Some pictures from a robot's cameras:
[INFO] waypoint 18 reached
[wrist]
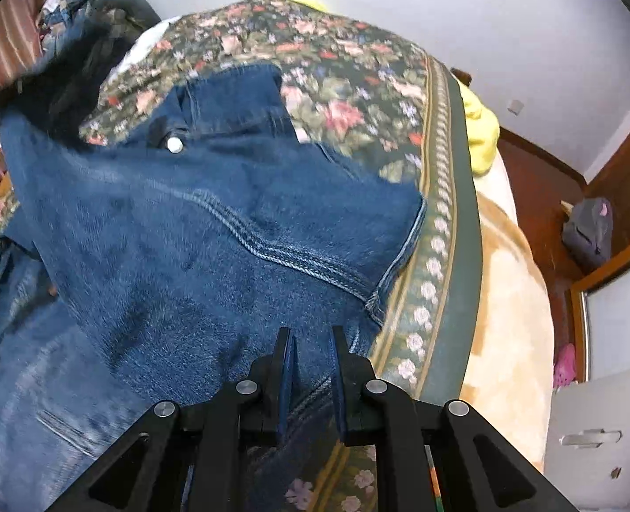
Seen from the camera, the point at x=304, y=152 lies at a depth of 22 cm.
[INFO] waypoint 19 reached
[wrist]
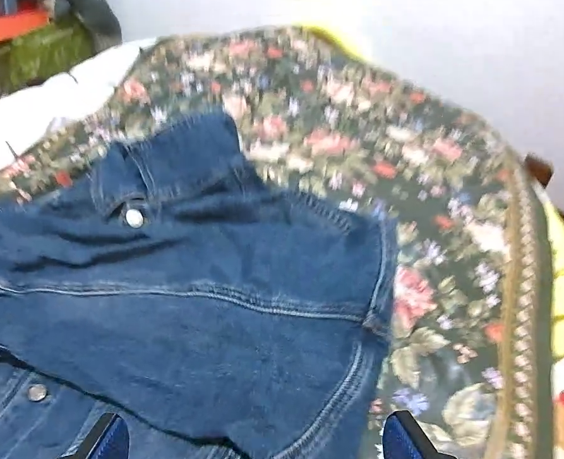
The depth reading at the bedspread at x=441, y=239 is 36 cm.
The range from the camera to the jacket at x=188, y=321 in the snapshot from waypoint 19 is 26 cm.
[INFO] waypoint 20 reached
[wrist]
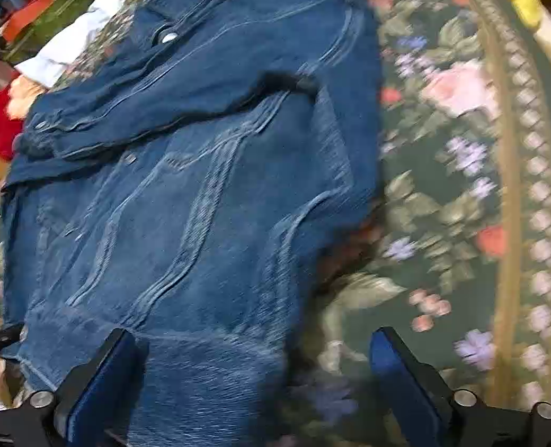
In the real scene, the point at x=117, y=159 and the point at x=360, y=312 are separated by 30 cm, point to point.
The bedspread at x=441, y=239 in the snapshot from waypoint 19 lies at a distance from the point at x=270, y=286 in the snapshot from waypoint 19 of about 19 cm.
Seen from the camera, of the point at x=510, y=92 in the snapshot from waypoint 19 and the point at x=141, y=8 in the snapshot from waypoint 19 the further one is the point at x=141, y=8 in the snapshot from waypoint 19.
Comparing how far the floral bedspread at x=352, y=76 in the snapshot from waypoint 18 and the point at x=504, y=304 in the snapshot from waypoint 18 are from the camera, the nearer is the point at x=504, y=304 in the snapshot from waypoint 18.
